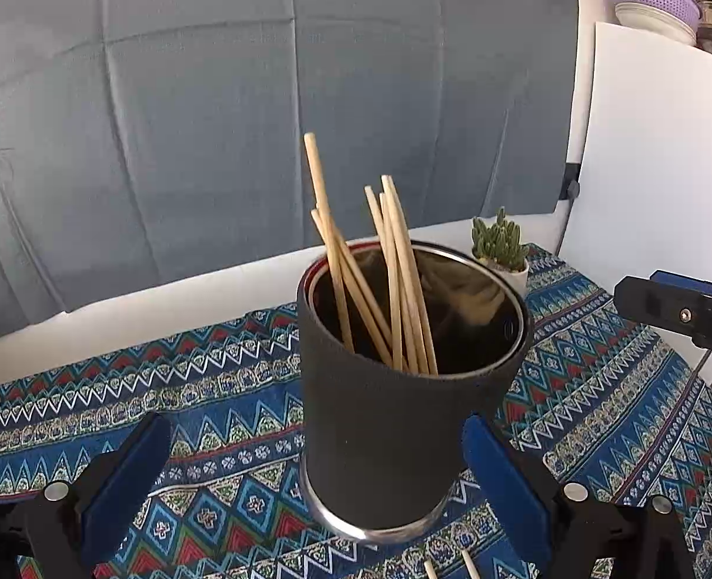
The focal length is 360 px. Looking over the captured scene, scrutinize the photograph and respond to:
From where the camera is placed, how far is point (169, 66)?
0.939 ft

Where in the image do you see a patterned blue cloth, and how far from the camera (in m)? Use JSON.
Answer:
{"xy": [211, 401], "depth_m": 0.288}

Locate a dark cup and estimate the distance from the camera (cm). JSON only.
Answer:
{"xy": [393, 401], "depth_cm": 12.3}

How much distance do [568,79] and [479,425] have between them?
0.760 meters

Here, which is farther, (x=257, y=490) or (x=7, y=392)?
(x=7, y=392)

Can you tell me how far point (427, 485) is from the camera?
0.169 m

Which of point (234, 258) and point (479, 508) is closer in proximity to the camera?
point (479, 508)

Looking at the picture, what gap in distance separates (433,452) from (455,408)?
0.033 meters

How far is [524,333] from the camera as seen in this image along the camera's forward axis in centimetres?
14.0

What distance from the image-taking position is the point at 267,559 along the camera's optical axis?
0.181m

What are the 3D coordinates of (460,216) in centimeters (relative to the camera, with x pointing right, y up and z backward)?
(18.2, 12.6, -60.3)

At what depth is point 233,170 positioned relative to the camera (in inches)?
15.18

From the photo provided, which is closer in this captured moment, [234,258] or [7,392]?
[7,392]

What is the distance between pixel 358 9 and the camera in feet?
1.117

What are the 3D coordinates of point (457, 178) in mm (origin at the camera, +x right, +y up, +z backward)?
(165, 178, -550)

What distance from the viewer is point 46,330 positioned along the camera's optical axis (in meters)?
0.351

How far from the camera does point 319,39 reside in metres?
0.344

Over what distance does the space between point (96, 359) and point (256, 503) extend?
0.242 meters

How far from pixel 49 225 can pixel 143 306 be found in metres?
0.169
